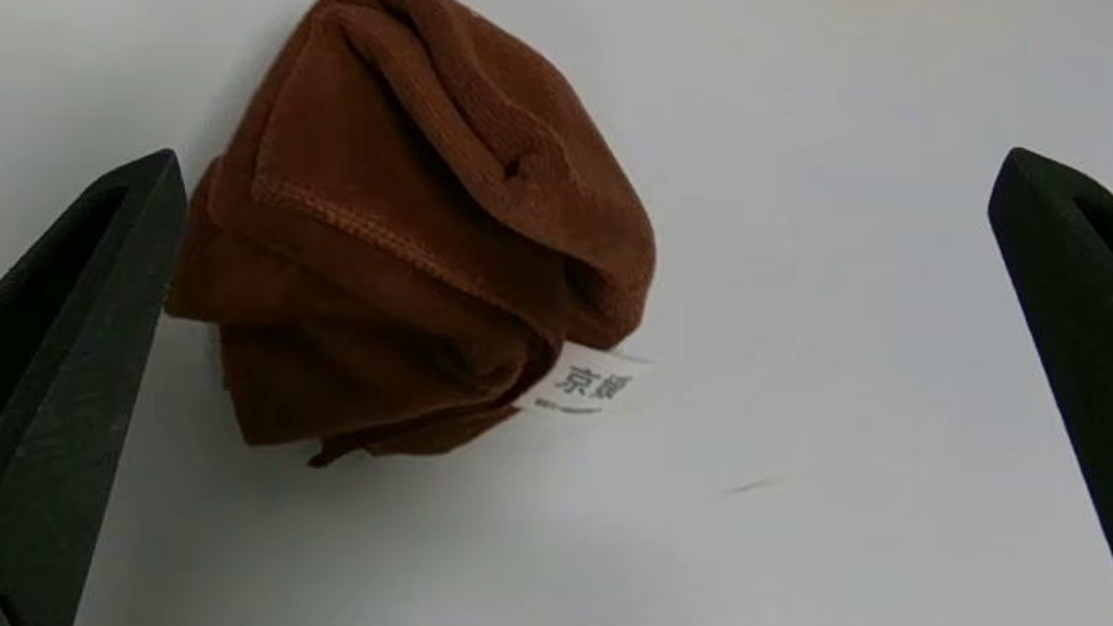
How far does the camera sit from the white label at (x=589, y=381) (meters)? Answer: Roughly 0.283 m.
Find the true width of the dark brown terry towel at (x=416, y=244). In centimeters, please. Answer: About 10.3 cm across.
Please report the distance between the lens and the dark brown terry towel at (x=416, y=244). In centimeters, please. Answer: Looks like 24.2 cm.
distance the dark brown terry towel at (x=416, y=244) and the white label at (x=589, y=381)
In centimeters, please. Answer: Just about 7.0 cm.
